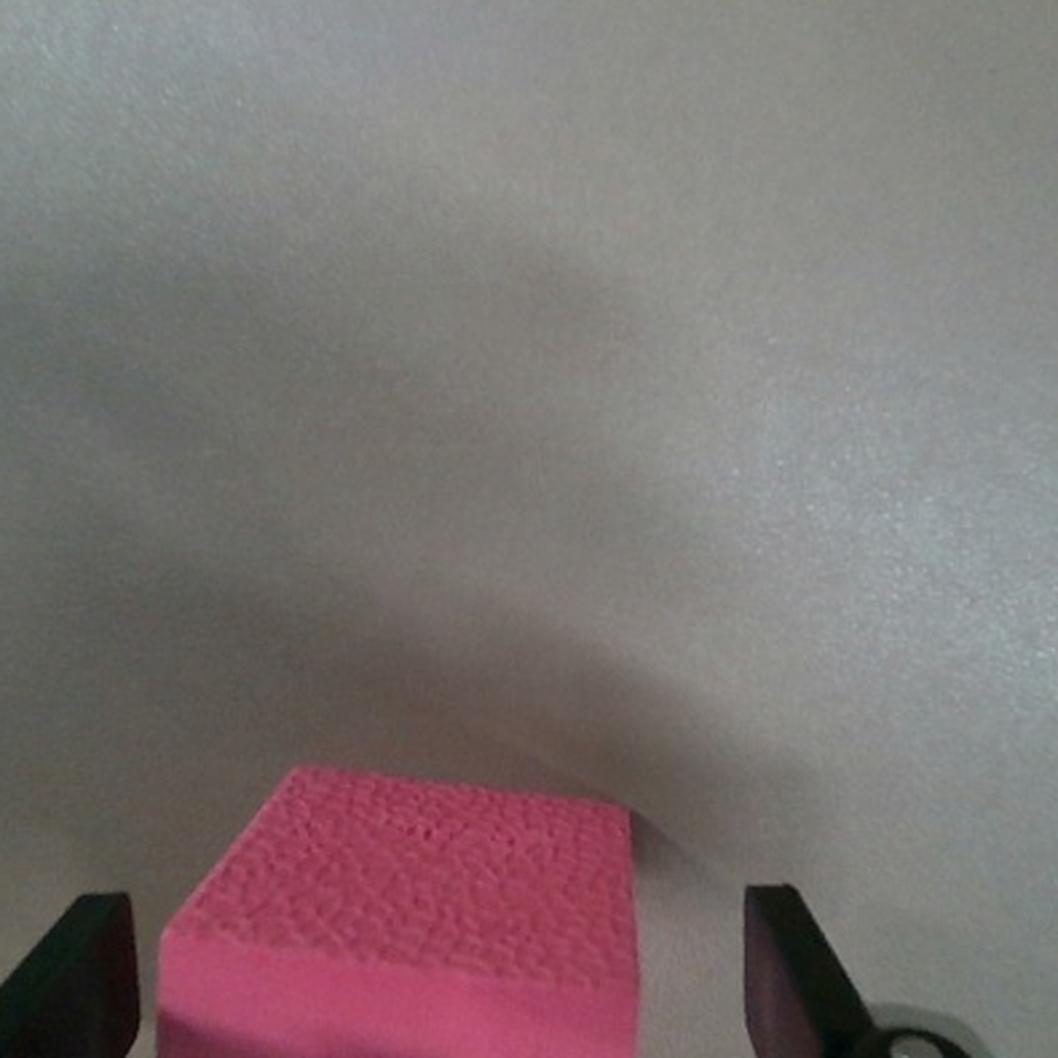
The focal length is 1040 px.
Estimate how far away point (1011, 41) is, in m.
0.162
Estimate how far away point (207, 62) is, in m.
0.170
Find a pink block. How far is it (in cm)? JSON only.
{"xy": [400, 976], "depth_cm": 12.4}
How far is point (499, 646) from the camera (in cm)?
17.8
